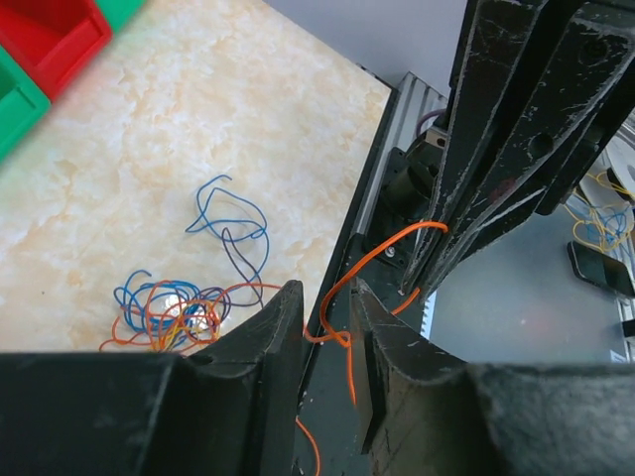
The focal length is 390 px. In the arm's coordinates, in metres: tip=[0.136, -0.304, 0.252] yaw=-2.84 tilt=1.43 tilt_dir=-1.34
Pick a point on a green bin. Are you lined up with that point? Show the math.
Green bin: at (25, 103)
Going straight down, the gripper lands at: (211, 390)
Gap right in the picture ≈ -0.201 m
Gap up in the picture ≈ 0.211 m
Picture right, in the arm's axes = (cos(yaw), sin(yaw)) = (cos(-2.84), sin(-2.84)) = (-0.955, -0.297)
Picture up, in the arm's axes = (-sin(yaw), cos(yaw)) = (0.297, -0.955)
Move = gap right × picture right + gap up × picture up = -0.201 × (-0.955, -0.297) + 0.211 × (0.297, -0.955) = (0.255, -0.142) m
Goal = tip + move = (0.136, -0.304) + (0.255, -0.142) = (0.391, -0.446) m
Length of the move = √(0.255² + (-0.142)²) = 0.292 m
Lined up (within 0.02 m)? 0.292 ≥ 0.02, so no
